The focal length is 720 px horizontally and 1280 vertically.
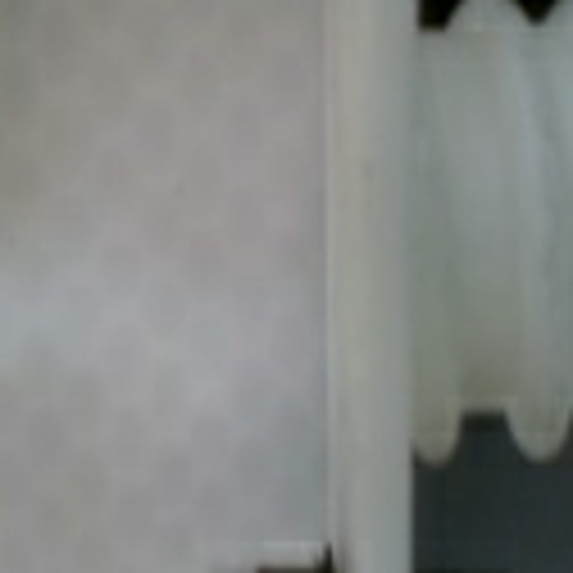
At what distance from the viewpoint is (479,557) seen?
0.347 ft

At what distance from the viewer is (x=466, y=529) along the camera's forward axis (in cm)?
10.5

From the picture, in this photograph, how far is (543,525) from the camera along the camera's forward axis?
0.105 m

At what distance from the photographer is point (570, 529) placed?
10.5 centimetres

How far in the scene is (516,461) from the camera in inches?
4.07

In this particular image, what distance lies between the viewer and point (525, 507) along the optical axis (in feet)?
0.343
